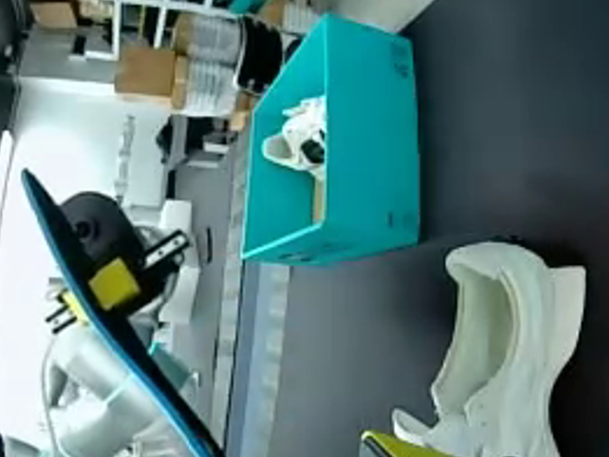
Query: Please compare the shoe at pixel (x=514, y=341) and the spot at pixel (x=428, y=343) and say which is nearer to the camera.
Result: the shoe at pixel (x=514, y=341)
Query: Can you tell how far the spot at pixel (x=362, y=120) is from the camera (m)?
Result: 0.6 metres
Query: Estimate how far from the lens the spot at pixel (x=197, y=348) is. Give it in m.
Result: 2.0 metres
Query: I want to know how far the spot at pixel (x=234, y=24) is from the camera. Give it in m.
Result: 3.0 metres
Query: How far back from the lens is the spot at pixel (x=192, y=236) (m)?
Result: 2.4 metres
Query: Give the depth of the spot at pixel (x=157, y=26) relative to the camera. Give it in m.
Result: 4.2 metres
